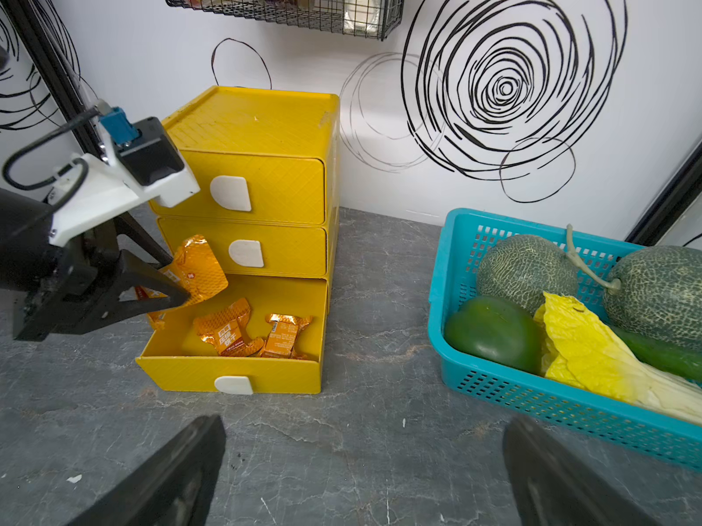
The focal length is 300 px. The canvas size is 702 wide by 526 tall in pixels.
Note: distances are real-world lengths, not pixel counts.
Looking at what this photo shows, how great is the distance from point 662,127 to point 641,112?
41 mm

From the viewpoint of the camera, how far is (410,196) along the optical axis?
2.010 feet

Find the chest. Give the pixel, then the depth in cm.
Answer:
(264, 118), 35.4 cm

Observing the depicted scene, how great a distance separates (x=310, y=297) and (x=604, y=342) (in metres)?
0.356

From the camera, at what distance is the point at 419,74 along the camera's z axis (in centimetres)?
49.2

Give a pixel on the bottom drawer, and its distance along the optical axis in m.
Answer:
(269, 375), 0.320 m

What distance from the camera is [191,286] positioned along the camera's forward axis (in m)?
0.293

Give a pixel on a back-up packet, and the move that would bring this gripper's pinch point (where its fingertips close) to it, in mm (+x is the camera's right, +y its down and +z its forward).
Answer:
(284, 337), offset (-87, 38, 281)

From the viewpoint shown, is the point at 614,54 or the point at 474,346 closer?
the point at 474,346

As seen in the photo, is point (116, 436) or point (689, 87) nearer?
point (116, 436)

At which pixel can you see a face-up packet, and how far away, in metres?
(228, 334), 0.374 metres

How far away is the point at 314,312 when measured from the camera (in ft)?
1.405

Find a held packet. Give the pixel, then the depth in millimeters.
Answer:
(198, 268), 296 millimeters

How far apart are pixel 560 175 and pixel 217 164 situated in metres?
0.558

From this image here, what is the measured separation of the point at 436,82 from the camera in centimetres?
49.2

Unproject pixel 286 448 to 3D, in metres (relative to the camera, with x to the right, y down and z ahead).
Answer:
(-0.067, 0.179, 0.309)

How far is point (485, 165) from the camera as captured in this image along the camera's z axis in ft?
1.772

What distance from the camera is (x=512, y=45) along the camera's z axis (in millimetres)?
436

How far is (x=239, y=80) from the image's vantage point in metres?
0.581

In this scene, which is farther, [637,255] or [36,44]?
[36,44]

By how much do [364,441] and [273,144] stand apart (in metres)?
0.304

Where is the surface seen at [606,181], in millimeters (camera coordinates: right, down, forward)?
(451, -134, 499)
